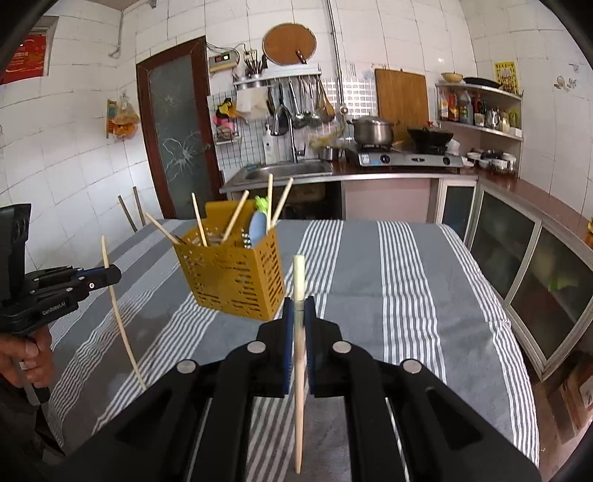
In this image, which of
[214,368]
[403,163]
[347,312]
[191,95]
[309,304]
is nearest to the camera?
[214,368]

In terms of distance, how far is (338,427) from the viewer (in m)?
0.183

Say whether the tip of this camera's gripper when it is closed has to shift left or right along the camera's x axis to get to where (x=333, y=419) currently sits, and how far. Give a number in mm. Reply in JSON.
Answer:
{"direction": "right", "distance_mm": 38}

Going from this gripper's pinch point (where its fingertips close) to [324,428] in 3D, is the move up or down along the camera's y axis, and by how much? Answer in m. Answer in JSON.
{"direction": "down", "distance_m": 0.163}

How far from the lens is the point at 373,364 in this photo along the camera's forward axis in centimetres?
6.8

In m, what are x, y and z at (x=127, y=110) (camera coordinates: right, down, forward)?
(-1.333, -1.045, 1.178)

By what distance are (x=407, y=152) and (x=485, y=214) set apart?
643 mm

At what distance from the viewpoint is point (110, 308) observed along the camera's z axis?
0.362 meters

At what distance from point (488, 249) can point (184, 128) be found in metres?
2.304

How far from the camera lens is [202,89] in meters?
1.278

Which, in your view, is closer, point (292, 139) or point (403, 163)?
point (403, 163)

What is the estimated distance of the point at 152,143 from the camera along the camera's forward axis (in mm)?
1458

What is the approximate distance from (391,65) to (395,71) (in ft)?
0.184

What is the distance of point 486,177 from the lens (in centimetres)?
101.0

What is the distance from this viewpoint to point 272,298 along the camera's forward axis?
0.338m

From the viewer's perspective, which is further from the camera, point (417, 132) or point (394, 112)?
point (394, 112)

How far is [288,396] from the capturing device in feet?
0.739

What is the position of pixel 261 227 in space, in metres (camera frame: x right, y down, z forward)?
(-0.050, -0.022, 0.317)

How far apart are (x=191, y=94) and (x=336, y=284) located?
172.1 centimetres

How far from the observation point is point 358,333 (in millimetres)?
295

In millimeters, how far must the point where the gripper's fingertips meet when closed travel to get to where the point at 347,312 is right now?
228

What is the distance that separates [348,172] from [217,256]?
3.174ft

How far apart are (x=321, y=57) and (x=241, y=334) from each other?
66.59 inches

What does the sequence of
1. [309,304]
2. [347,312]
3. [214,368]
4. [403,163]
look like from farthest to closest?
[403,163] > [347,312] > [309,304] > [214,368]

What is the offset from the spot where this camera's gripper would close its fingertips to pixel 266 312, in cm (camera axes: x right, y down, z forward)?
(-4.6, 6.5, 19.7)

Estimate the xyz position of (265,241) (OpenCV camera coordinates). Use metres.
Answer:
(-0.042, -0.002, 0.307)
